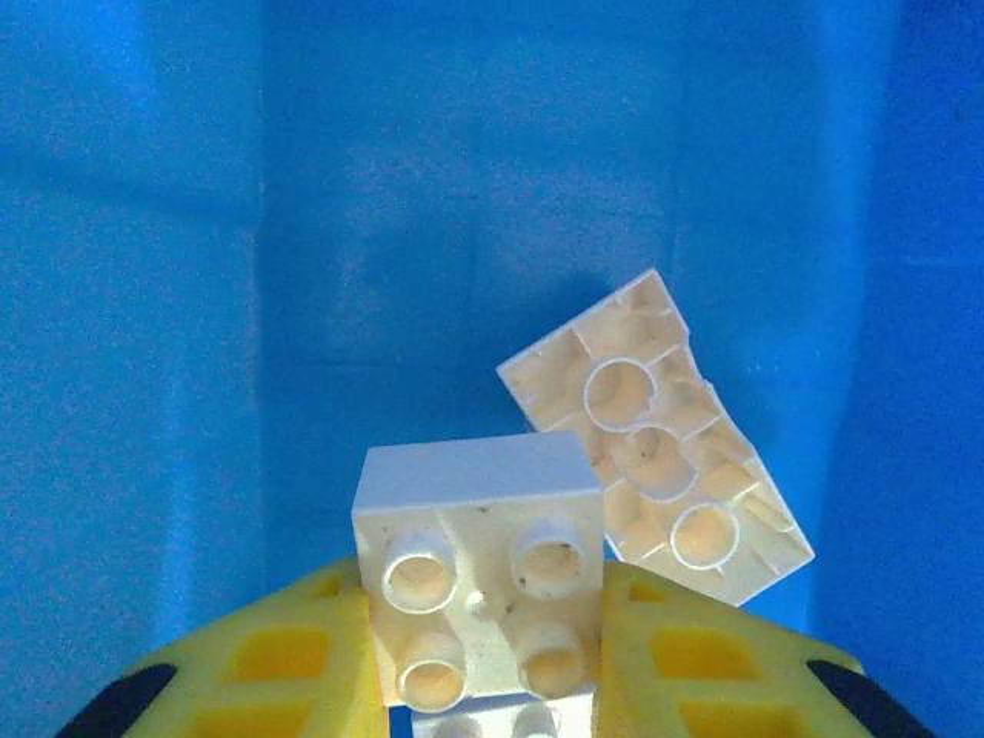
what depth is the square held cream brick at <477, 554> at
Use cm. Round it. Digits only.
7
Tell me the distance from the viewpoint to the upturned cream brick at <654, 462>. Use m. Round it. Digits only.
0.11
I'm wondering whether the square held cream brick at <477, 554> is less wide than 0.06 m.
yep
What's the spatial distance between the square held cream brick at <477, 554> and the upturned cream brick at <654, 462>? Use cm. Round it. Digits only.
5
